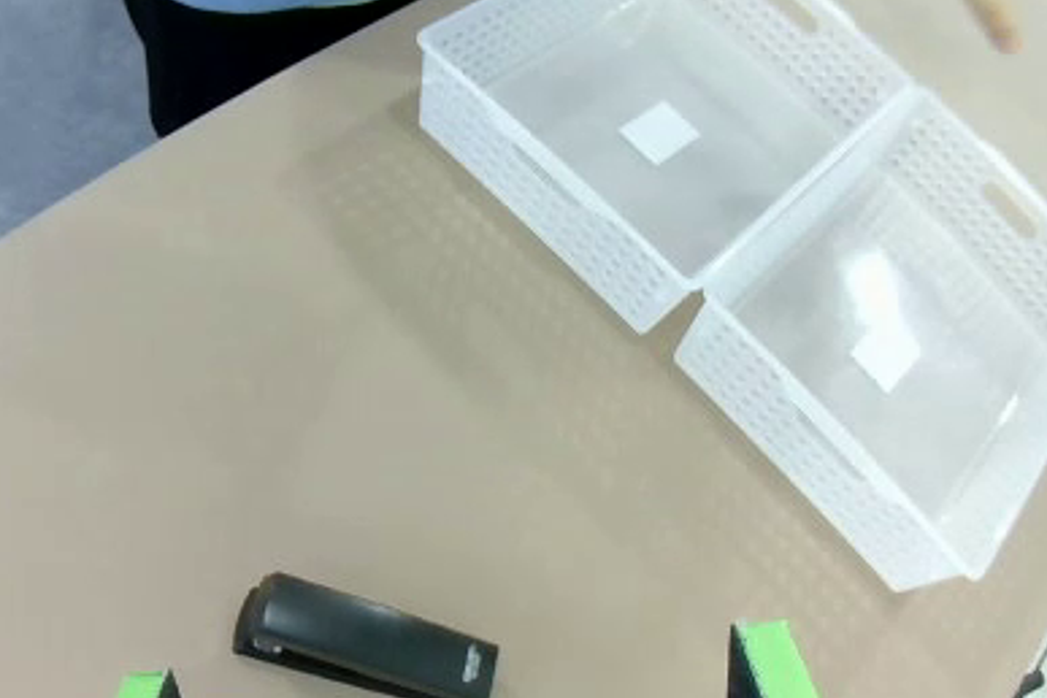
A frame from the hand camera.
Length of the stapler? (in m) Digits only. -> 0.117
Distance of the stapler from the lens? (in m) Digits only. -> 0.412
